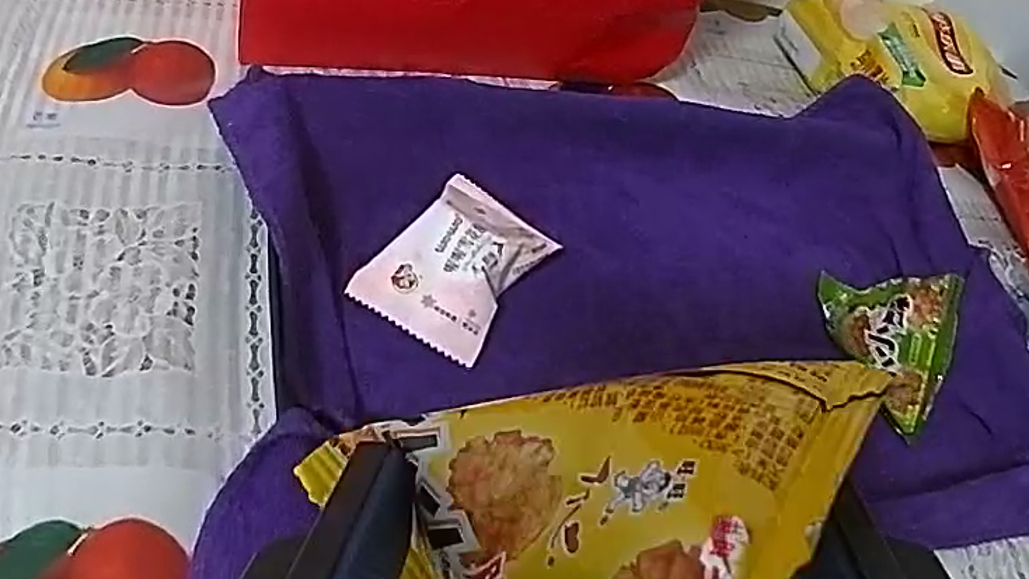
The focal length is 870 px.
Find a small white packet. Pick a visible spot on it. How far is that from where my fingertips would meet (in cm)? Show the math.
Where the fingertips would meet: pixel (592, 469), depth ≈ 13.1 cm
Small white packet: pixel (452, 267), depth ≈ 31.7 cm
Ahead = object depth - fingertip depth = 31.7 - 13.1 = 18.6 cm
Right of the fingertips ≈ -5.2 cm
Down from the fingertips ≈ -2.6 cm
Distance = √(ahead² + right² + down²) = √(18.6² + (-5.2)² + (-2.6)²) = 19.5 cm
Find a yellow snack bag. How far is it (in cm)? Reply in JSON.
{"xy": [624, 533], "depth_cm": 9.7}
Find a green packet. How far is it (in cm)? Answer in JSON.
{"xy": [897, 330], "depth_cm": 34.5}
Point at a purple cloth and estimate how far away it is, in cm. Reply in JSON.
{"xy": [652, 239], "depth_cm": 38.6}
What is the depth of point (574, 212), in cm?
37.8
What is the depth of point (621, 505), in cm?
10.0
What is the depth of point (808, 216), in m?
0.433
